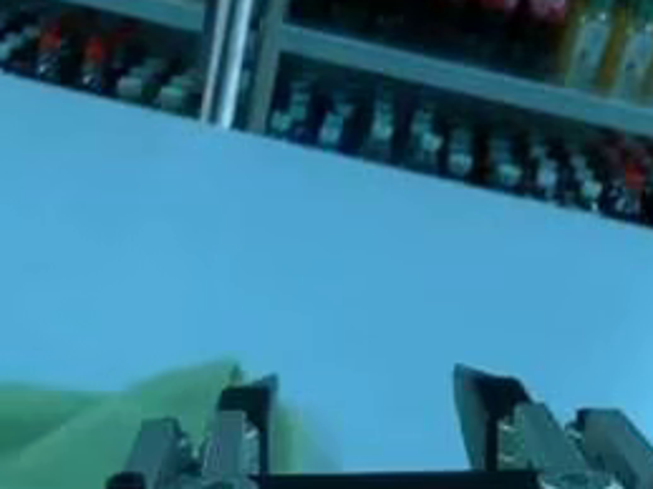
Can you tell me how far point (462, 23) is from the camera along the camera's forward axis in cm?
128.1

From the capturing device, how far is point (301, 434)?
12.54 inches

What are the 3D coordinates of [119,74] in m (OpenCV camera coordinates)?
(-0.339, -0.280, 1.378)

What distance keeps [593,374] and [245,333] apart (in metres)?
0.179

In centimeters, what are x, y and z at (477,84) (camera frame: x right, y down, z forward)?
(23.4, -24.7, 127.9)

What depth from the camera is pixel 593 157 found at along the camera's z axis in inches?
57.95

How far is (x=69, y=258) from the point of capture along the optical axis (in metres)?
0.420

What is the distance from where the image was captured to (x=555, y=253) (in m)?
0.548

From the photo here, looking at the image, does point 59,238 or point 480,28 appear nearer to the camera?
point 59,238

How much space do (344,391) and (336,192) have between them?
215 millimetres

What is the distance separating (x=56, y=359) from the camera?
1.148 ft

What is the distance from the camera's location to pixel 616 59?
4.125 ft

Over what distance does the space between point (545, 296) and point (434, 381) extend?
13.0 cm

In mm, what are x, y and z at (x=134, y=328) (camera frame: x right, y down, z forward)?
(-86, 38, 380)

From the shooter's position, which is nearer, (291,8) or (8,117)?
(8,117)

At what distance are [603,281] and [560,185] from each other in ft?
2.976

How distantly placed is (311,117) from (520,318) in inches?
39.58

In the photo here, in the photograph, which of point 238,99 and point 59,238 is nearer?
point 59,238

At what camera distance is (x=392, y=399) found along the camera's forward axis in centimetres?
37.3

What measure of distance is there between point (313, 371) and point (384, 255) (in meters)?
0.130

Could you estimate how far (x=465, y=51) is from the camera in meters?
1.303
